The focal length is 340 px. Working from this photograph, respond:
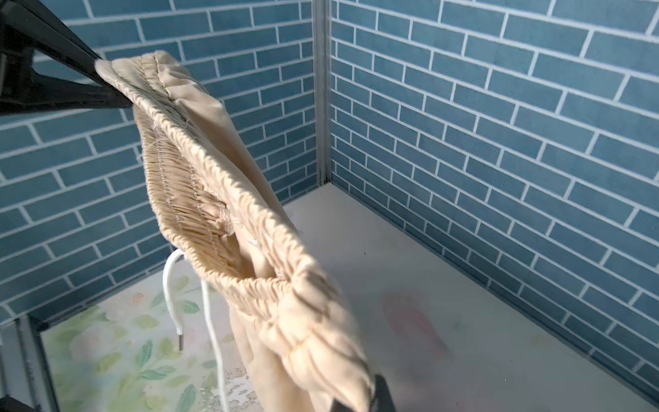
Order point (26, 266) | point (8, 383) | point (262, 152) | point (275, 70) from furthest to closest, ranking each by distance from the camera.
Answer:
point (262, 152), point (275, 70), point (26, 266), point (8, 383)

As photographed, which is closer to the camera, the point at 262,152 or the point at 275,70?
the point at 275,70

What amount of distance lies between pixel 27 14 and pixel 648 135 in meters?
0.656

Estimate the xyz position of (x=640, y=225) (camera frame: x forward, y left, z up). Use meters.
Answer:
(0.483, -0.479, -0.028)

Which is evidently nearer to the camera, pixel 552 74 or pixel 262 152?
pixel 552 74

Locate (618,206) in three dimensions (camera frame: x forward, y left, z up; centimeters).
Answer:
(49.7, -45.5, -0.1)

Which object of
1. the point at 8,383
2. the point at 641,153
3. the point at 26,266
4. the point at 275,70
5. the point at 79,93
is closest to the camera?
the point at 79,93

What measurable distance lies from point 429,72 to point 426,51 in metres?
0.037

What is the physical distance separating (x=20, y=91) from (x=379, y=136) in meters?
0.694

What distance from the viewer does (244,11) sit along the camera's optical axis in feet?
2.303

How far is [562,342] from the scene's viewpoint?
2.146 ft

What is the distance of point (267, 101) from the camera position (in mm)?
839

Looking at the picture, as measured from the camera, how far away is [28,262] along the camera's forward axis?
0.671 m

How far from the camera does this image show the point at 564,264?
0.600 meters

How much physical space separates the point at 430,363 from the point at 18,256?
0.762 metres

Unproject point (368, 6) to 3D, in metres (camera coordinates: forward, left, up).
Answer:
(0.705, -0.087, 0.396)

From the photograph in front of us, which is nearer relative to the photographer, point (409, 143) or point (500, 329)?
point (500, 329)

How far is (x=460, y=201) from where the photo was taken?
28.64 inches

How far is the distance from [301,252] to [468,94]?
61.1 cm

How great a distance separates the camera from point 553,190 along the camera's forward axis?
0.565 m

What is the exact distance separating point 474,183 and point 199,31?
24.16 inches

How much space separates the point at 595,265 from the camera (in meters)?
0.557

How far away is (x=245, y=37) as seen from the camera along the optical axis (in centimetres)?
73.0
